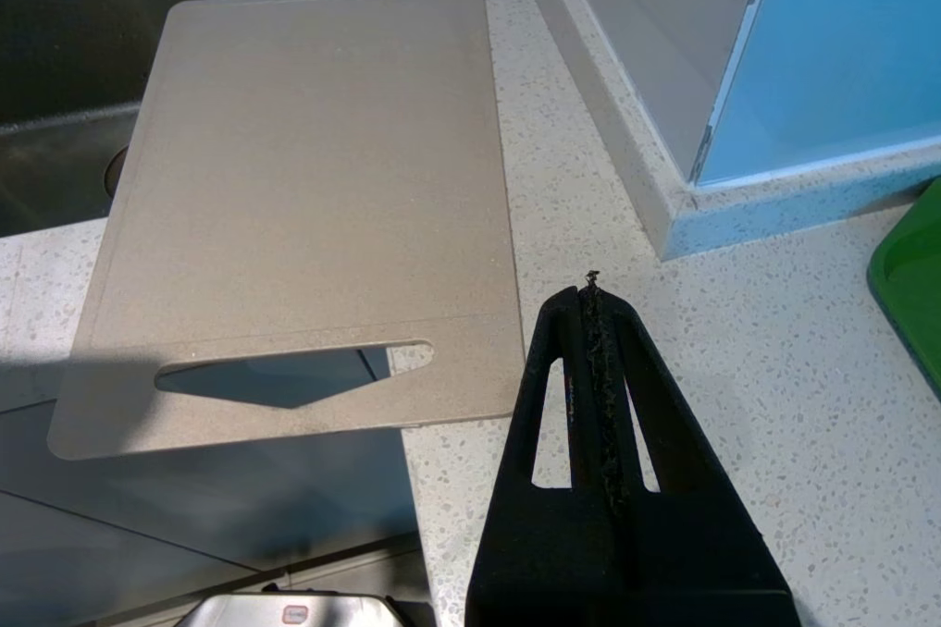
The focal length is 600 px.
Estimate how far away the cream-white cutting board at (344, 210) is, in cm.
37.9
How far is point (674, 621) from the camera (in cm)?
6.8
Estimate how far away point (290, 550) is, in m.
0.94
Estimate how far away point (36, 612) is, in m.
0.86
